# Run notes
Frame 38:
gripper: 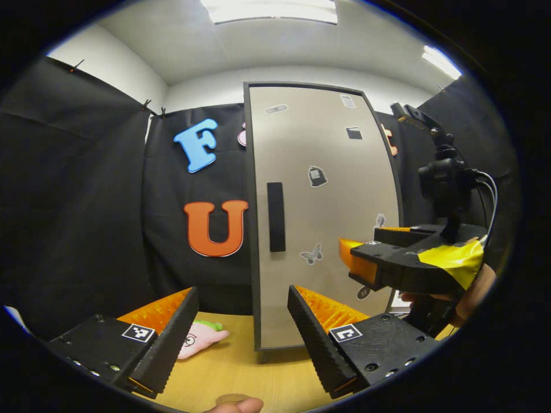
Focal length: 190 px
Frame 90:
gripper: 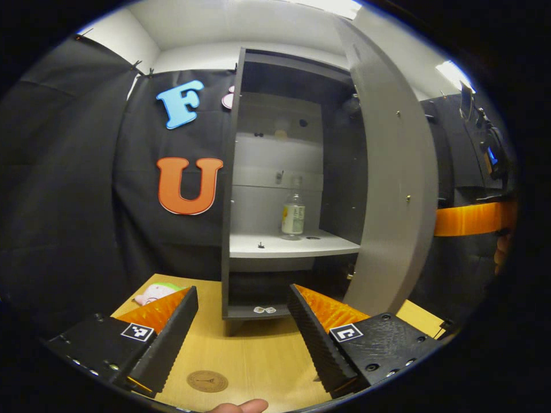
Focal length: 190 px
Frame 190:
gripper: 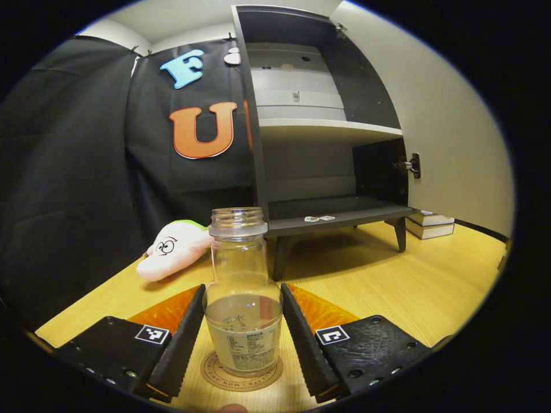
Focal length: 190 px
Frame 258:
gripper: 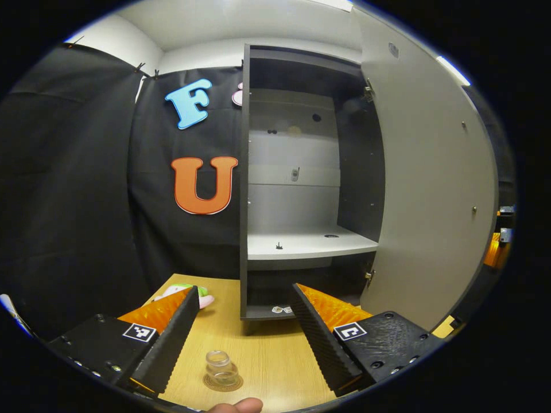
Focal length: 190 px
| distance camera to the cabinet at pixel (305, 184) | 24.9 inches |
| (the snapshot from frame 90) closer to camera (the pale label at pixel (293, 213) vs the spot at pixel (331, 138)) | The pale label at pixel (293, 213) |
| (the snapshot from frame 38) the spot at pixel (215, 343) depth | 17.3 inches |
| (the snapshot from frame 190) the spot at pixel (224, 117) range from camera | 24.7 inches |
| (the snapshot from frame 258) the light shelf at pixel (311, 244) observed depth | 16.4 inches |
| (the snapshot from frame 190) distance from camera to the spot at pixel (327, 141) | 16.8 inches |
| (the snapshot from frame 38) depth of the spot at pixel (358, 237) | 14.6 inches |
